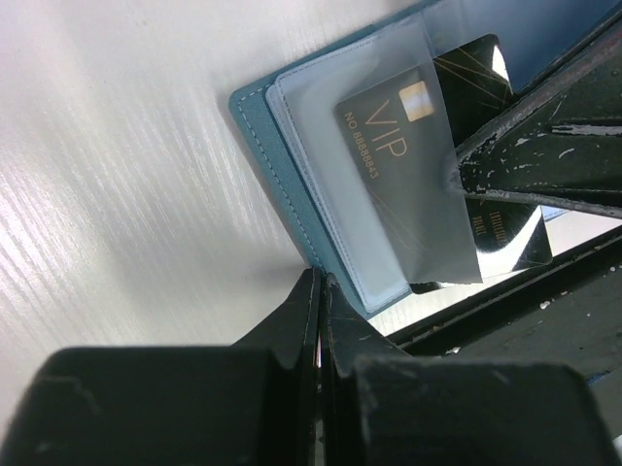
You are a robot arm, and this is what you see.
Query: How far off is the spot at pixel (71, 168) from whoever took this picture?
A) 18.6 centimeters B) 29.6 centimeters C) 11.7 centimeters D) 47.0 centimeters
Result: C
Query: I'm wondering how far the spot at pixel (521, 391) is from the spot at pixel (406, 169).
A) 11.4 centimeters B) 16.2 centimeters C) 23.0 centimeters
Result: A
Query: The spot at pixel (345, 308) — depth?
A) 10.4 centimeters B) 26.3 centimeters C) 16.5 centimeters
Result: A
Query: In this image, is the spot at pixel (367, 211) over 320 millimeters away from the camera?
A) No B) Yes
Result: A
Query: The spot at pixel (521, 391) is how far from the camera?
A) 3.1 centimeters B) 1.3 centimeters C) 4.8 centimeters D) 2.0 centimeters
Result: A
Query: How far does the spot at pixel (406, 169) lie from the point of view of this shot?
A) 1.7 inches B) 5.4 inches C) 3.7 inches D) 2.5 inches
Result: B
